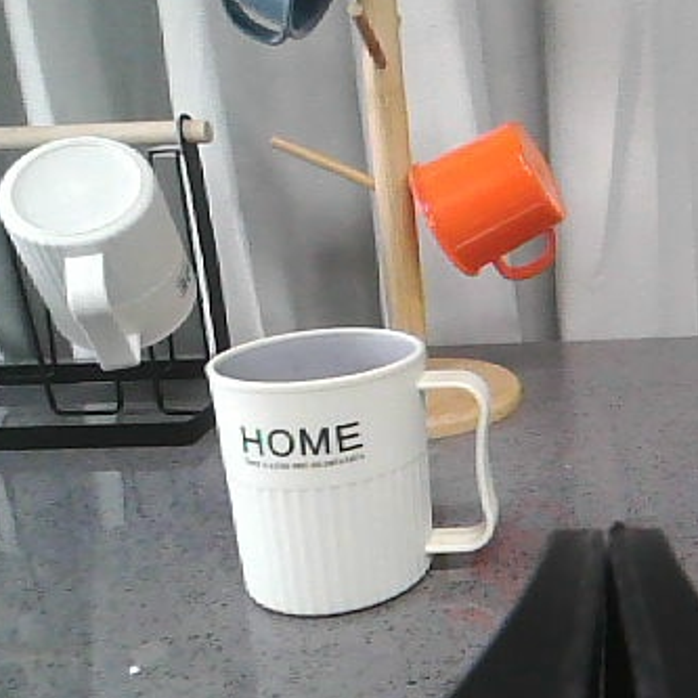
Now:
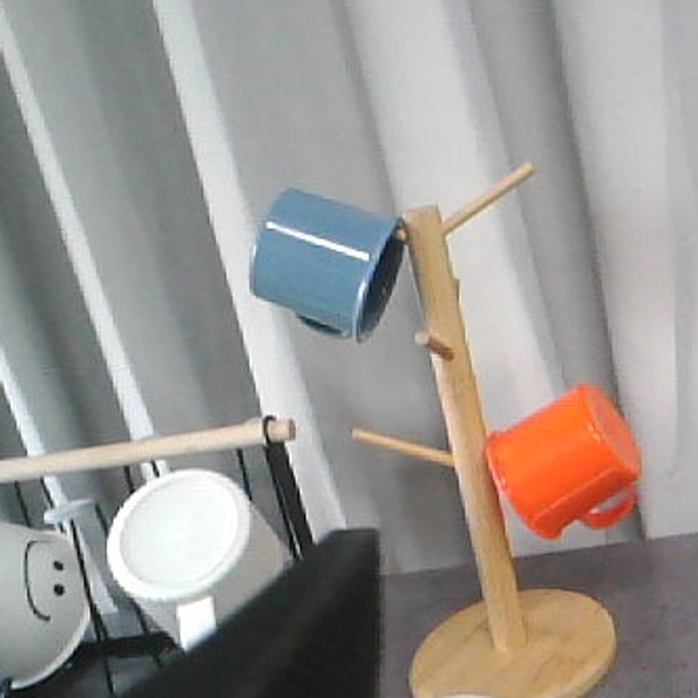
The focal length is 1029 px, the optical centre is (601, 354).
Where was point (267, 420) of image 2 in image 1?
[182, 119]
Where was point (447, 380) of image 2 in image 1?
[376, 92]
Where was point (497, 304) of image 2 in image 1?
[439, 70]
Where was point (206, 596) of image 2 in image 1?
[97, 251]
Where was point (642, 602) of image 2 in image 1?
[550, 377]
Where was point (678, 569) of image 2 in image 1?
[589, 359]
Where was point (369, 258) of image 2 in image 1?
out of view
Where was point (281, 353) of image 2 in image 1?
[209, 92]
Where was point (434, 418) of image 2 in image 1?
[360, 192]
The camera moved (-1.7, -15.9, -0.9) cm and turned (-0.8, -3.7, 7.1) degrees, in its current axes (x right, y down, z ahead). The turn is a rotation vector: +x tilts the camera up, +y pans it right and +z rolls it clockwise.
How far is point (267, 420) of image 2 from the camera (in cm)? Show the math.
Same point in image 1: (182, 119)
Lens distortion: small
Without the rotation = (182, 119) rotated by (0.8, 3.7, -7.1) degrees = (230, 158)
Disparity in y = 158 - 420 = -262 px
Pixels from centre = 158 - 354 = -196 px
Depth = (focal length * move down - pixels from centre * move ahead) / disparity = (1029 * (-15.9) - (-196) * (-0.9)) / (-262) = (-16361.1 - 176.4) / (-262) = -16537.5 / (-262) = 63.1 cm
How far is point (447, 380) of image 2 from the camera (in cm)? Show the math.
Same point in image 1: (376, 92)
Lens distortion: small
Without the rotation = (376, 92) rotated by (0.8, 3.7, -7.1) degrees = (413, 106)
Disparity in y = 106 - 380 = -274 px
Pixels from centre = 106 - 354 = -248 px
Depth = (focal length * move down - pixels from centre * move ahead) / disparity = (1029 * (-15.9) - (-248) * (-0.9)) / (-274) = (-16361.1 - 223.2) / (-274) = -16584.3 / (-274) = 60.5 cm
